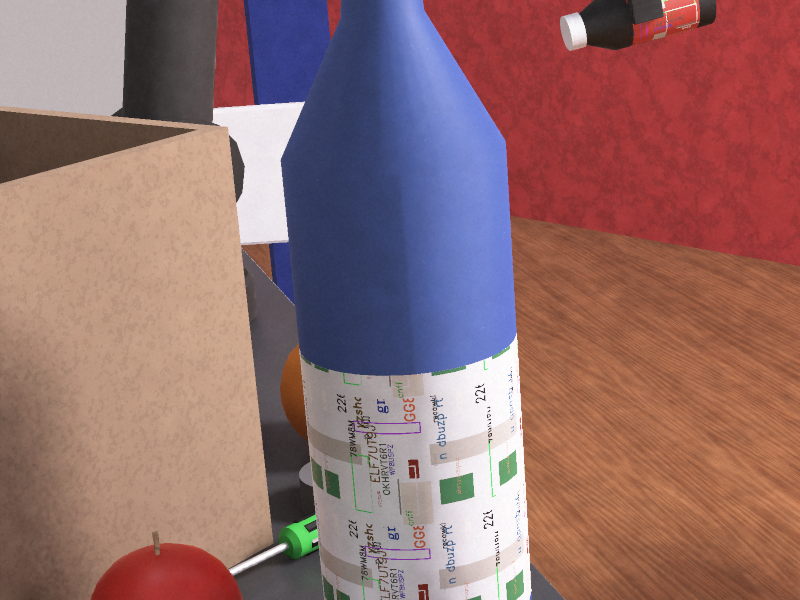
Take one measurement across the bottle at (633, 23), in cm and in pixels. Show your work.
Physical size: about 13.3 cm
Endpoints: (560, 25), (713, 22)
Size in the image = sqrt((713 - 560)^2 + (25 - 22)^2) = 153 px
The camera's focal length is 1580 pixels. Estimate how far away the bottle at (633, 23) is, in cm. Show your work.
Distance = focal length * physical size / size in the image = 1580 * 13.3 / 153 = 137.3 cm
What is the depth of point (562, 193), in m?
4.817
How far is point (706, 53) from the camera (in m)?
4.298
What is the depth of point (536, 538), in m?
2.813
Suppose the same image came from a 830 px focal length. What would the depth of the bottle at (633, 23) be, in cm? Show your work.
Distance = focal length * physical size / size in the image = 830 * 13.3 / 153 = 72.2 cm
